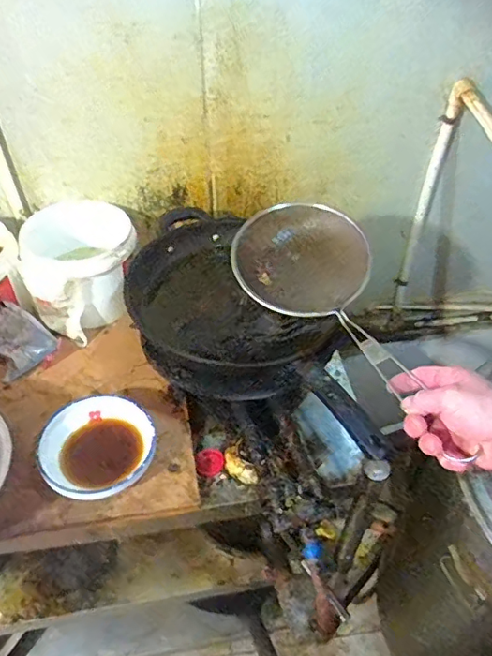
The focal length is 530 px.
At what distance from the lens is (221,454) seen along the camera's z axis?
0.819 m

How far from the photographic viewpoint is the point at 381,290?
130.8 cm

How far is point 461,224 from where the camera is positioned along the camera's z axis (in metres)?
1.189

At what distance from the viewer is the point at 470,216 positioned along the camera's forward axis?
1171 millimetres

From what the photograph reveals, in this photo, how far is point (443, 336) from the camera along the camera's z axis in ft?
4.637

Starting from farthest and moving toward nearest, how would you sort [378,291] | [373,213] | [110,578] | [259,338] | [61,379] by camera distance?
[378,291], [373,213], [110,578], [61,379], [259,338]

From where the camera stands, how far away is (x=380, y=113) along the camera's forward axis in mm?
955

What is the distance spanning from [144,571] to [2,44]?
0.938 meters

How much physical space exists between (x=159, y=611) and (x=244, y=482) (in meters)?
0.734

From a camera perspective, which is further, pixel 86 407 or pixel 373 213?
pixel 373 213

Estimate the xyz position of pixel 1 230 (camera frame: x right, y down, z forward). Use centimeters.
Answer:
(-42.4, -16.9, 92.3)

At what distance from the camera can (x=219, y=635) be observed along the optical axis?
1332 millimetres

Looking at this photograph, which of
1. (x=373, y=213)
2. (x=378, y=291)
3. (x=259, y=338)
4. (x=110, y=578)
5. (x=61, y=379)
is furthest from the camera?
(x=378, y=291)

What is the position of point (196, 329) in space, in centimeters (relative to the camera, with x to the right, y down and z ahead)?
(-7.4, 0.2, 78.8)

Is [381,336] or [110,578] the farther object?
[381,336]

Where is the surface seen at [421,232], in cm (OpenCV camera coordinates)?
(39.3, -21.3, 117.7)

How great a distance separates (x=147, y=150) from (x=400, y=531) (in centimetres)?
81.0

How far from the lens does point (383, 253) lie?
1.208m

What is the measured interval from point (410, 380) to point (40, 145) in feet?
2.396

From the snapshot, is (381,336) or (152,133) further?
(381,336)

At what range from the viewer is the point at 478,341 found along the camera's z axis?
142.9 centimetres

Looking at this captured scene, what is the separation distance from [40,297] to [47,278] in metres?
0.033

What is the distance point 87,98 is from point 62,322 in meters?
0.373
